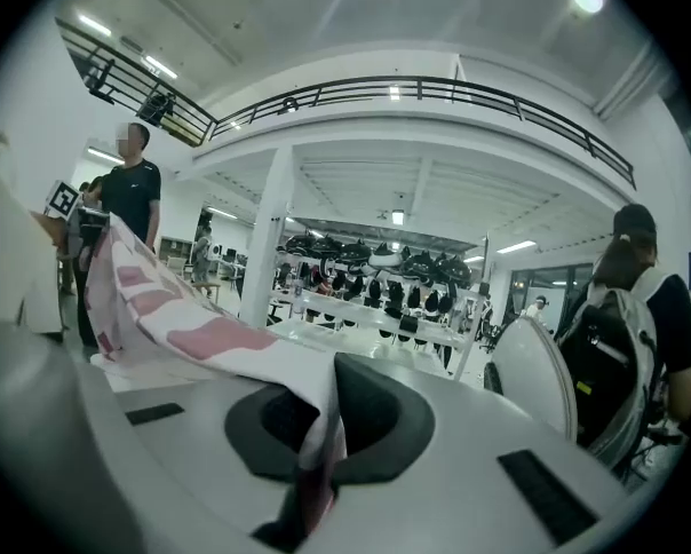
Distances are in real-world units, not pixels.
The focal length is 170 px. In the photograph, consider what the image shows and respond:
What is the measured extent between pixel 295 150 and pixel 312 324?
209.5cm

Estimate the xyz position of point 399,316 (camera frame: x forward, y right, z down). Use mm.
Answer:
(1784, 573, 419)

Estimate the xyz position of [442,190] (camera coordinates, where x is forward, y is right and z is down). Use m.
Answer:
(2.267, 1.477, -1.283)

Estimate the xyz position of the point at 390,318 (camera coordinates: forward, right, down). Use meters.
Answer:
(1.663, 0.442, 0.411)

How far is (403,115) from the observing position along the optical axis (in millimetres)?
1180

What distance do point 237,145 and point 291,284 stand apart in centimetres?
215.1

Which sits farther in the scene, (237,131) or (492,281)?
(492,281)

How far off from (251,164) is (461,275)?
288.7cm

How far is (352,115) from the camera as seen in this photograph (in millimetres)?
1298

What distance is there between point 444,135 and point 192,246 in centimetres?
563.6

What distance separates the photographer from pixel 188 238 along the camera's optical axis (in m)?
3.520

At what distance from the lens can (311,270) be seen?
7.358 feet

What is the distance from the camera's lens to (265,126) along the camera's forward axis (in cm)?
155.9

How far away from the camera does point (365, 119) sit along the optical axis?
1314mm

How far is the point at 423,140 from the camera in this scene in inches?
46.75

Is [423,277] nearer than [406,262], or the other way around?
[423,277]

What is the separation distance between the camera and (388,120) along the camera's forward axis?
1.257 metres

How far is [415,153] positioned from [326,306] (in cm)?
170.4

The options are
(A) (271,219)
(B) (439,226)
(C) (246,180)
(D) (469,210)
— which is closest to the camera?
(A) (271,219)

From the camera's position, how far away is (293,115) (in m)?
1.443

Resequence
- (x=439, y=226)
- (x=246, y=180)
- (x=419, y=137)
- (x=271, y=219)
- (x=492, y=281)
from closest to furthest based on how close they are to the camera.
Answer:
1. (x=419, y=137)
2. (x=271, y=219)
3. (x=246, y=180)
4. (x=439, y=226)
5. (x=492, y=281)

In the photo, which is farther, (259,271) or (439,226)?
(439,226)

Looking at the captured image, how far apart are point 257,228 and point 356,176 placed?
1.752 metres
